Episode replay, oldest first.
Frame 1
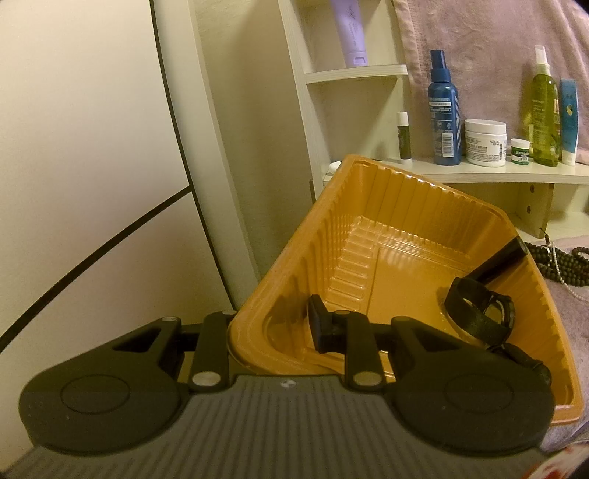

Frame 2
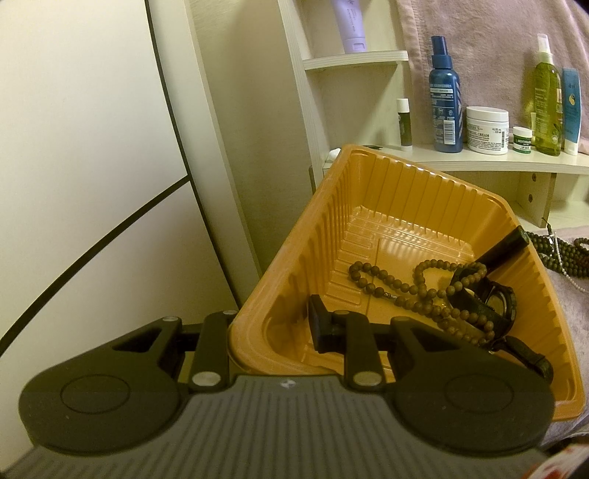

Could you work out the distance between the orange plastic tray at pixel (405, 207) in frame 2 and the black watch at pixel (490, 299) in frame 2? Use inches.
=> ~5.9 inches
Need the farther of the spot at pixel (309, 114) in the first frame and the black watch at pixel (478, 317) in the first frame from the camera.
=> the spot at pixel (309, 114) in the first frame
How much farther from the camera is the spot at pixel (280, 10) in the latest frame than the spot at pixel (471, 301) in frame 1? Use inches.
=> 1.3 inches
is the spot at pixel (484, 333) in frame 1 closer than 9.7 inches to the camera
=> yes
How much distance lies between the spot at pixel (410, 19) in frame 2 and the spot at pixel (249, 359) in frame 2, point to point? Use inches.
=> ~16.3 inches
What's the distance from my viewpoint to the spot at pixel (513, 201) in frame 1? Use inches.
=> ~13.8 inches
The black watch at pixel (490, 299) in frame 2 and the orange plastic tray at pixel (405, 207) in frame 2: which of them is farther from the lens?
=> the orange plastic tray
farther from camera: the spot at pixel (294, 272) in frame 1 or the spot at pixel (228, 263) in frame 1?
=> the spot at pixel (228, 263) in frame 1
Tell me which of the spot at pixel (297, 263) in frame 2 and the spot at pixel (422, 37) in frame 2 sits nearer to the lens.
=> the spot at pixel (297, 263) in frame 2
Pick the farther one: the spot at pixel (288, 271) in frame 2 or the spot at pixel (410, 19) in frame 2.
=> the spot at pixel (410, 19) in frame 2
